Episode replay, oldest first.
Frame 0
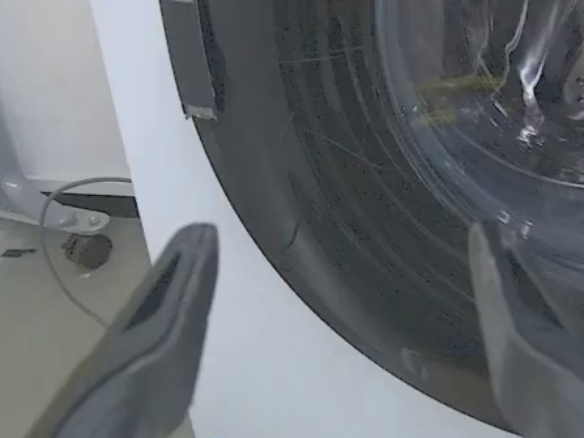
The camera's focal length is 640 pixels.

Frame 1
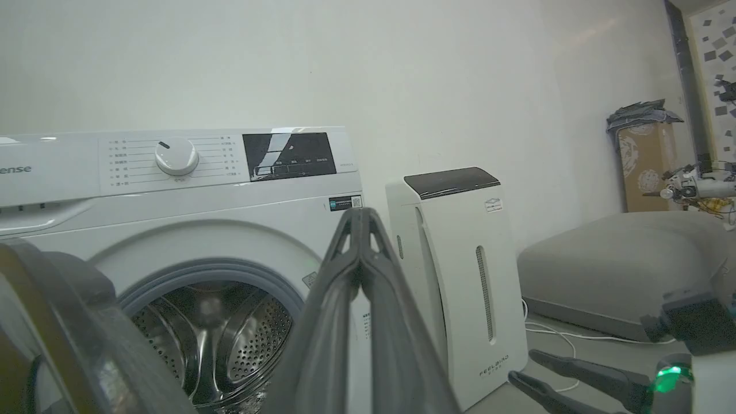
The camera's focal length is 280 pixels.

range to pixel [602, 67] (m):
1.788
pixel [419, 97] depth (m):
1.179
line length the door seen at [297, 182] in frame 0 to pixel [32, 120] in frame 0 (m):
0.849
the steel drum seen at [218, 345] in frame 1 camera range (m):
0.747
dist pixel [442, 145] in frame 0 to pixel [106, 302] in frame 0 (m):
0.686
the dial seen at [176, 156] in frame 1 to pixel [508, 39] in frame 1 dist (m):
1.629
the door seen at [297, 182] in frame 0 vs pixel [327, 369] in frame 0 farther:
pixel [327, 369] in frame 0
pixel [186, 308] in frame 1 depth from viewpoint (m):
0.720
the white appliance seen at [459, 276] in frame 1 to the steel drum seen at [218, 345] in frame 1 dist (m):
0.704
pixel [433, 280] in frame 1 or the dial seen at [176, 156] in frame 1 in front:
dial seen at [176, 156] in frame 1
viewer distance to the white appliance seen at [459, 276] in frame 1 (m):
0.839
